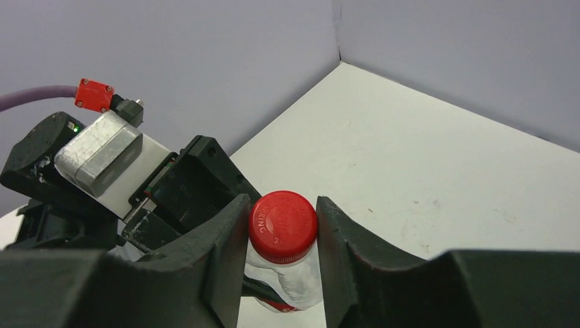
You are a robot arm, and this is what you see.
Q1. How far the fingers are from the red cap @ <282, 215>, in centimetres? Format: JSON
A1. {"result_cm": 2.3}

